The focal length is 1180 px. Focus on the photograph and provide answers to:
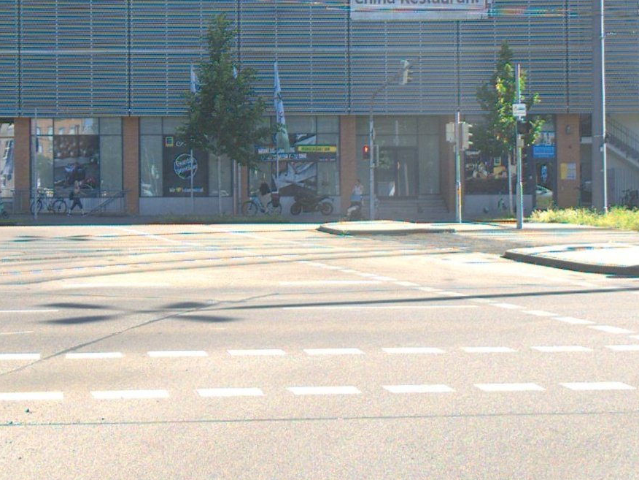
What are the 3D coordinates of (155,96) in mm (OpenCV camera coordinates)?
(-8024, -6663, 56899)

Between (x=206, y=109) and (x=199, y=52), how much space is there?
8839mm

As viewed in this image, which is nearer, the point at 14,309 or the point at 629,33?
the point at 14,309

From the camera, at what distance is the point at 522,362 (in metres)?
9.77

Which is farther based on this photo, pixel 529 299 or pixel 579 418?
pixel 529 299

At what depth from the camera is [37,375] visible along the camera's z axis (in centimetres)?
870

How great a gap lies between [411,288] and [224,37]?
3452 cm

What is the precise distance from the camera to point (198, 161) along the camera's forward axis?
57.7m

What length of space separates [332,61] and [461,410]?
50529 mm

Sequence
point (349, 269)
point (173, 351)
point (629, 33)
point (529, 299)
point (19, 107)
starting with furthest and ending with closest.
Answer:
point (629, 33)
point (19, 107)
point (349, 269)
point (529, 299)
point (173, 351)

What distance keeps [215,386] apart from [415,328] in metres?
3.68

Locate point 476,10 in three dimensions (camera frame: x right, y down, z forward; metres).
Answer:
(7.67, -10.70, 57.89)

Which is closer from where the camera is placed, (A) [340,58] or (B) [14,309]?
(B) [14,309]

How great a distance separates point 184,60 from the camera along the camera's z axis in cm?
5681

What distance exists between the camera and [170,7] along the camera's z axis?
5674 cm

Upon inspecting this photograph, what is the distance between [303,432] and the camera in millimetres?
7027

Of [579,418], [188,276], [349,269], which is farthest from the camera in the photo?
[349,269]

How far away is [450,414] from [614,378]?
2.05 m

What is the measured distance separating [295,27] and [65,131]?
1241 centimetres

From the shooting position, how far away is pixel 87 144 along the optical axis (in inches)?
2252

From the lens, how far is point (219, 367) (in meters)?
9.26

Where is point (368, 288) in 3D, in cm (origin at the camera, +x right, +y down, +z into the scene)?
(64, 60, 1575)

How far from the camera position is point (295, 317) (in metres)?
12.3
